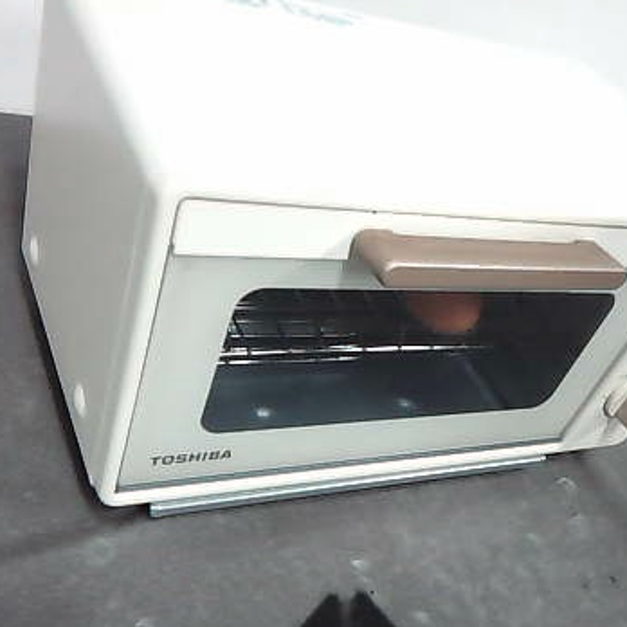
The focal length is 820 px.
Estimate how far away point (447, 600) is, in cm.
45.8
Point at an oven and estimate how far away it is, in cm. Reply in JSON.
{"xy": [301, 132], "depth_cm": 34.0}
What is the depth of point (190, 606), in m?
0.40
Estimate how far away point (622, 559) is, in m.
0.53
